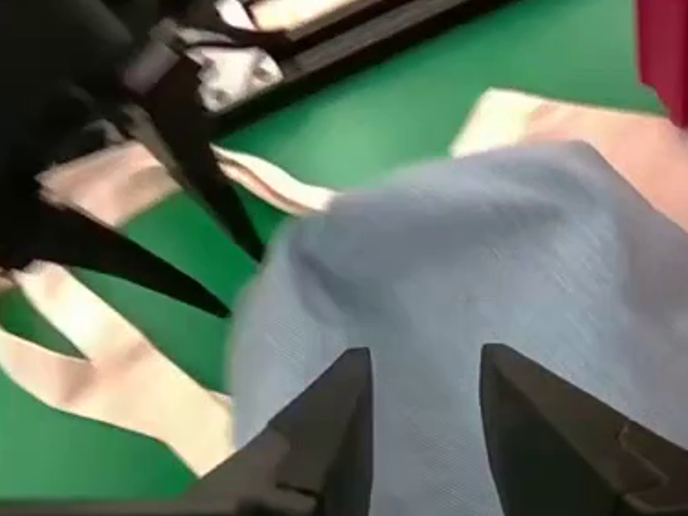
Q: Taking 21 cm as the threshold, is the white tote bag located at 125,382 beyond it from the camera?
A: yes
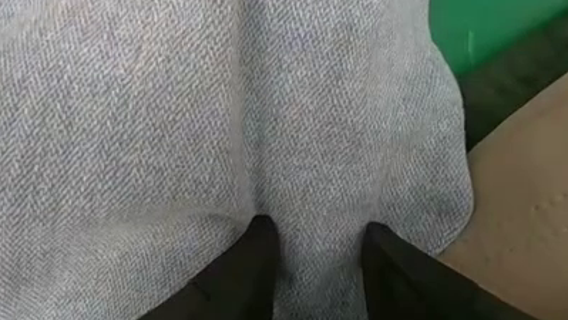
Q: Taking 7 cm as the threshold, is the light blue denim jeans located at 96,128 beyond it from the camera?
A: yes
